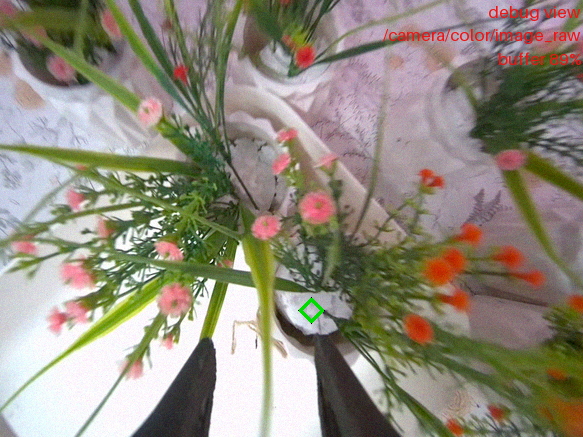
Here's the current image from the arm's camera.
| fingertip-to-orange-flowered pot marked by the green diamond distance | 75 mm |
